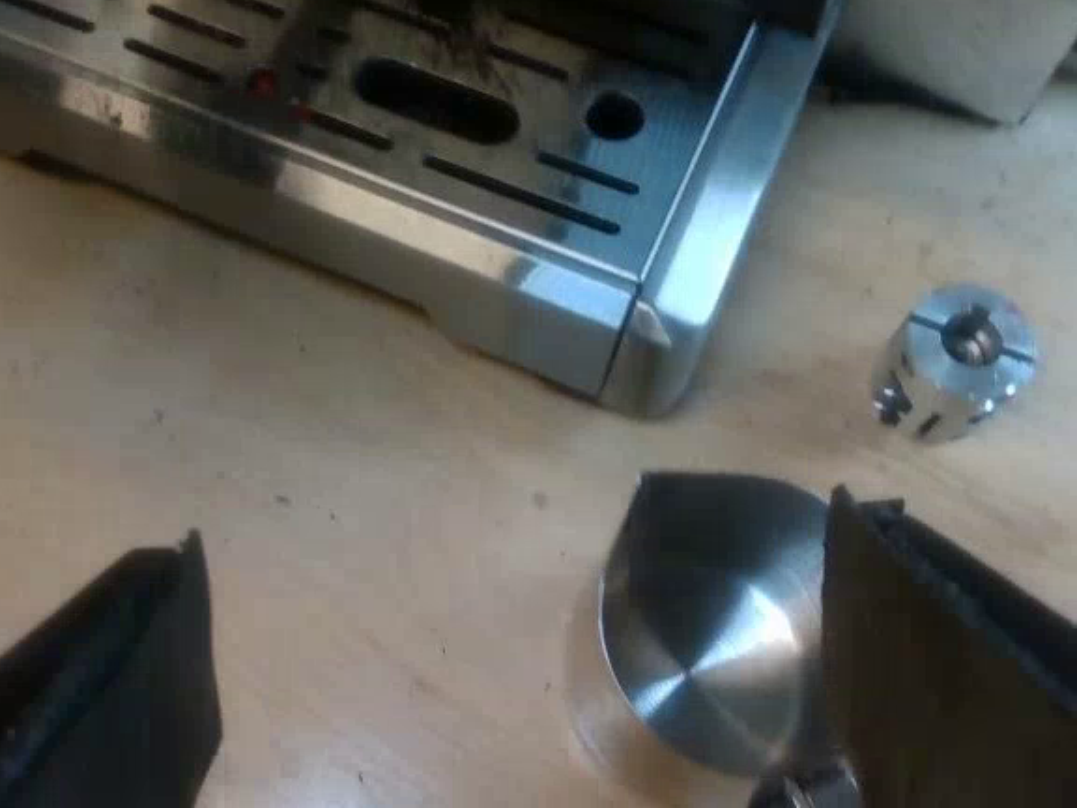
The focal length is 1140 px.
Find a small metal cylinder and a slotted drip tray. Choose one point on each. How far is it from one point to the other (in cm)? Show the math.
Small metal cylinder: at (956, 361), depth ~ 36.3 cm
Slotted drip tray: at (498, 275), depth ~ 35.6 cm
Offset in the image plane ~ 14.7 cm
Depth offset = 36.3 - 35.6 = 0.7 cm
Straight-line distance = sqrt(offset in the image plane**2 + depth offset**2) = sqrt(14.7**2 + 0.7**2) = 14.7 cm
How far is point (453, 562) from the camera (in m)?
0.375
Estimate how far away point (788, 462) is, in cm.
39.0
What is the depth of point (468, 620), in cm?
36.7
